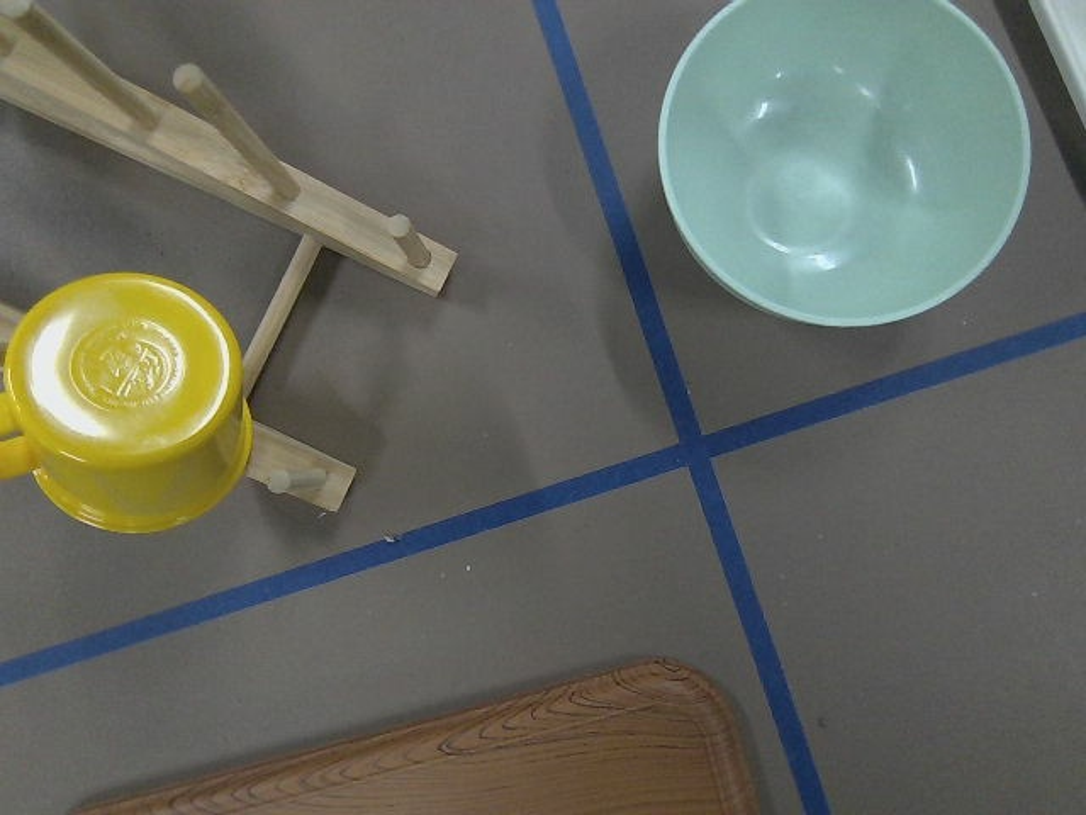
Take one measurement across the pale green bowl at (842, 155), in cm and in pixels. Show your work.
True size: about 13.2 cm
Edge pixels: (659, 163), (1029, 163)
Size in the image = 1029 - 659 = 370 px
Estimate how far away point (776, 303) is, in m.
0.280
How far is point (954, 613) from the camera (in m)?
0.328
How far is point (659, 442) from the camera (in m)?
0.337
